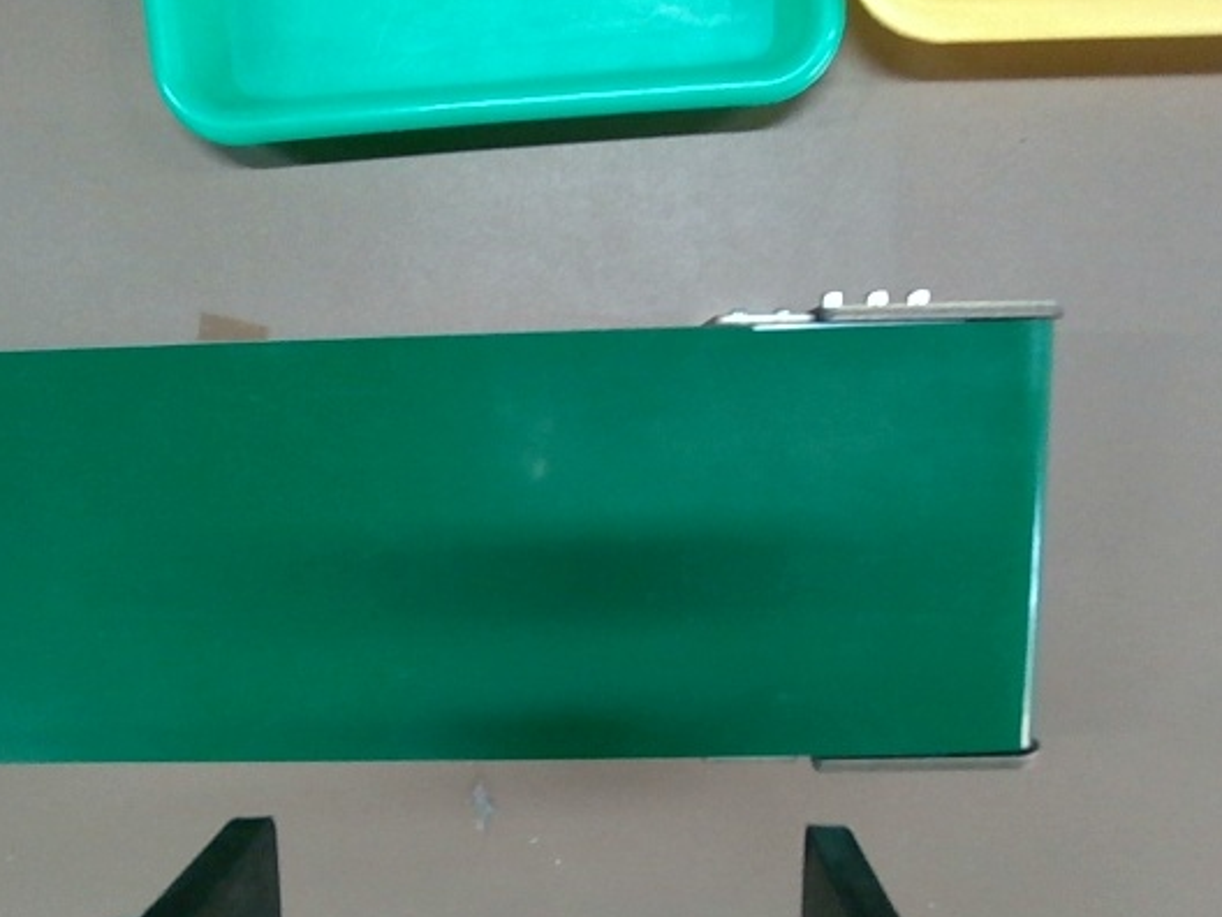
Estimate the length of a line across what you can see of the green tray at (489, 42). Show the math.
Real size ~ 25.0 cm
Edge pixels: (149, 54), (834, 54)
Apparent size = 834 - 149 = 685 px
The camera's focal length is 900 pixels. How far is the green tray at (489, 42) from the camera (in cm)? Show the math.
Depth = focal length * real size / apparent size = 900 * 25.0 / 685 = 32.8 cm
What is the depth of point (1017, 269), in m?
0.35
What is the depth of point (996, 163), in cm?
34.4
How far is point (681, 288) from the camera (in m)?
0.36
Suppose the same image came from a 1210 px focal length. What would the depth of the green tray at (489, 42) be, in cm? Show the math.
Depth = focal length * real size / apparent size = 1210 * 25.0 / 685 = 44.2 cm
